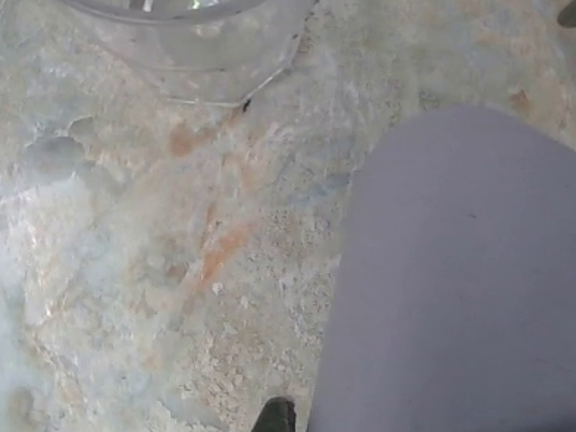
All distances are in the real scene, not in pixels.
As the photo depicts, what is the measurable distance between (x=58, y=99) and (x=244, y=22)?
10.9cm

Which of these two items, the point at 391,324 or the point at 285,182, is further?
the point at 285,182

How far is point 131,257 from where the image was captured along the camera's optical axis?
0.199m

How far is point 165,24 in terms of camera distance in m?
0.115

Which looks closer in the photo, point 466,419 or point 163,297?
point 466,419

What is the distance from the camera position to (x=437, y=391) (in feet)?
0.217

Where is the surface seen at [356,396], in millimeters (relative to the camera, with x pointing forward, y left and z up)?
(77, -9, -24)

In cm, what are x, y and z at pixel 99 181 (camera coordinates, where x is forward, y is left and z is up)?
(20.2, 6.6, 1.2)

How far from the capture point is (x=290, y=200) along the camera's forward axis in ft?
0.665

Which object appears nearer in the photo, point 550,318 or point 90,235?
point 550,318

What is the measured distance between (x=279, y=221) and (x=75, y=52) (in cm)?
9.5

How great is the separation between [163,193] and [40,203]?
43mm

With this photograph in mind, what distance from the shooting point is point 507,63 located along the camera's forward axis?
0.211 meters

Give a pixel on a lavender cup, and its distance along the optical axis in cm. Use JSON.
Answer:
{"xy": [523, 307], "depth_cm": 7.0}

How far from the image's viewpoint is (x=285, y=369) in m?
0.196

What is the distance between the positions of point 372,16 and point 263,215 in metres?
0.083

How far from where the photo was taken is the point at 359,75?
20.9 centimetres

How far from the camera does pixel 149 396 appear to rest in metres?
0.194
